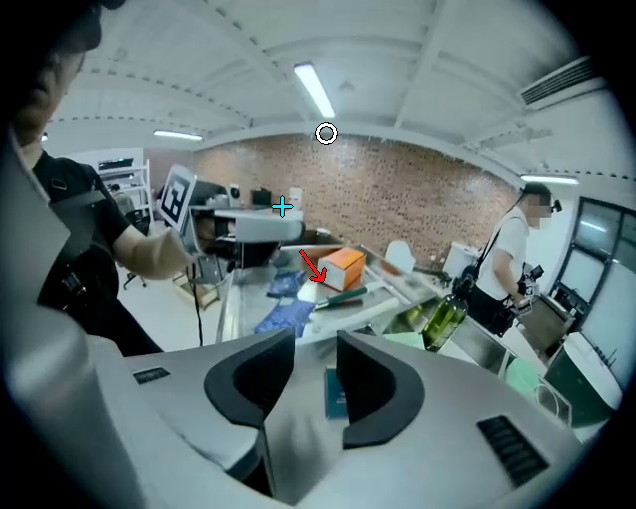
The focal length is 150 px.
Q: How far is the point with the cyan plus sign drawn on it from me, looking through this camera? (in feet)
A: approx. 13.6 feet
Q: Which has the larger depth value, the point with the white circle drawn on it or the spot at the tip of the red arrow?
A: the point with the white circle drawn on it
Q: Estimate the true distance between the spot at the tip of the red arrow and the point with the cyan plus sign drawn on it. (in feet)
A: approx. 13.4 feet
